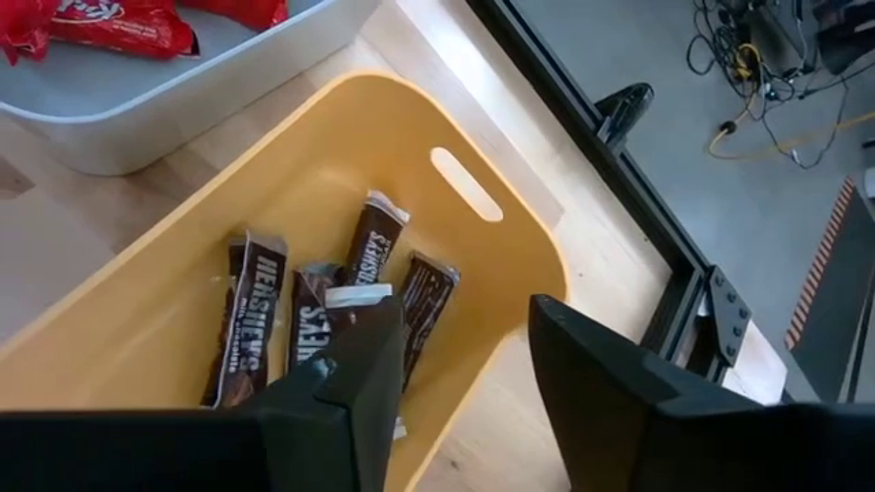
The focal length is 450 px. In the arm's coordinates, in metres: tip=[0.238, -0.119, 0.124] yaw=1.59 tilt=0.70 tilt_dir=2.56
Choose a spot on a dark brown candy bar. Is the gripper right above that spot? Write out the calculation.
Dark brown candy bar: at (384, 219)
Spot straight below the gripper: (341, 326)
Error right in the image: about 0.019 m
Error up in the image: about 0.057 m
Image right, in the arm's axes = (cos(yaw), sin(yaw)) = (cos(1.59), sin(1.59)) = (-0.019, 1.000)
Image up, in the arm's axes = (-sin(yaw), cos(yaw)) = (-1.000, -0.019)
Move = error right * image right + error up * image up = 0.019 * (-0.019, 1.000) + 0.057 * (-1.000, -0.019) = (-0.057, 0.018) m
Target = tip + move = (0.238, -0.119) + (-0.057, 0.018) = (0.181, -0.101) m
Length of the move = sqrt((-0.057)^2 + 0.018^2) = 0.060 m
Lined up (within 0.02 m)? 0.060 >= 0.02, so no
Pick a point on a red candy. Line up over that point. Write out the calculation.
Red candy: at (131, 26)
Spot straight below the gripper: (341, 326)
Error right in the image: about -0.104 m
Error up in the image: about 0.129 m
Image right, in the arm's axes = (cos(yaw), sin(yaw)) = (cos(1.59), sin(1.59)) = (-0.019, 1.000)
Image up, in the arm's axes = (-sin(yaw), cos(yaw)) = (-1.000, -0.019)
Move = error right * image right + error up * image up = -0.104 * (-0.019, 1.000) + 0.129 * (-1.000, -0.019) = (-0.127, -0.106) m
Target = tip + move = (0.238, -0.119) + (-0.127, -0.106) = (0.111, -0.225) m
Length of the move = sqrt((-0.127)^2 + (-0.106)^2) = 0.165 m
Lined up before moving (within 0.02 m)? 0.165 >= 0.02, so no
